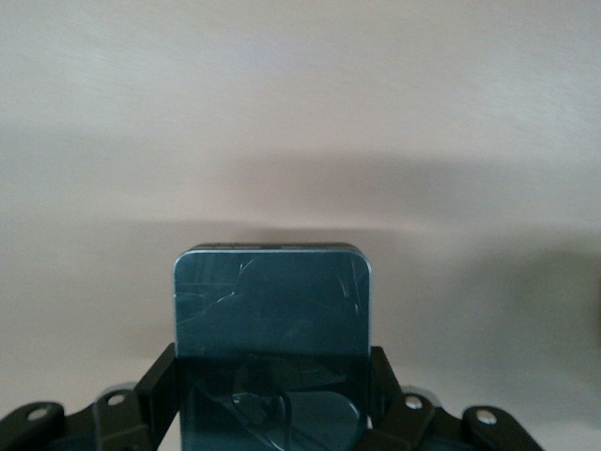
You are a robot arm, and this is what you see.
1. Does the camera see the point at (197, 97) at a greater distance than the black phone located at (272, 302)? Write 1 for yes and 0 for no.
1
2. Does the camera see the point at (35, 370) at a greater distance than the point at (55, 102)? Write 1 for yes and 0 for no.
1
3. Does the camera see the point at (547, 290) at a greater distance than the point at (380, 85)? Write 1 for yes and 0 for no.
1
4. I want to know how far the point at (412, 197) is from the camera. Report lengths in cm.
Approx. 20.4 centimetres
5. Estimate the camera's range to the point at (264, 225). Report lengths in cm.
Approx. 20.6 centimetres
6. Tell me the distance between the black phone located at (272, 302) and the point at (412, 197). Report lengths in cm.
Approx. 10.8 centimetres
